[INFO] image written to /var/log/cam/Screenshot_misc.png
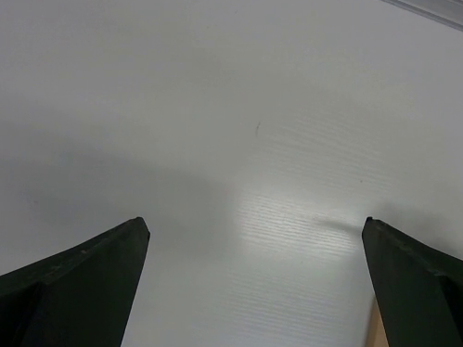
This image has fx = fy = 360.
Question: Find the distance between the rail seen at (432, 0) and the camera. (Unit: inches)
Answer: 16.0

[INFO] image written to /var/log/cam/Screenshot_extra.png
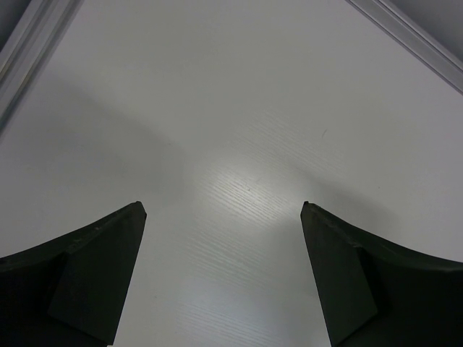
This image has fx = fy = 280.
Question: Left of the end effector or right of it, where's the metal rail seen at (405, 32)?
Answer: right

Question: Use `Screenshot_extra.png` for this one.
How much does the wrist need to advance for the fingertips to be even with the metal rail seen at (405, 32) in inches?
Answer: 13.6

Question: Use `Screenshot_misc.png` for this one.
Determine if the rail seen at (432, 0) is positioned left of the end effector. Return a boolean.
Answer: False

